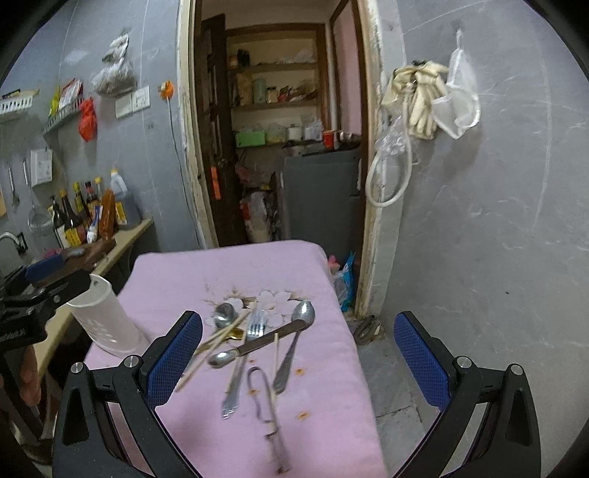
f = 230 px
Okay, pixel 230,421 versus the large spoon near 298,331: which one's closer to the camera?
Pixel 230,421.
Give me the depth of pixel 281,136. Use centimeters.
182.3 cm.
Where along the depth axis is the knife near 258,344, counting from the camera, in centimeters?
31.0 cm.
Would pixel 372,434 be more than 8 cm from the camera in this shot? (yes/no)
Yes.
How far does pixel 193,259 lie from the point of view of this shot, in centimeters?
51.2 cm.
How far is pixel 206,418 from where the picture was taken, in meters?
0.205 m.
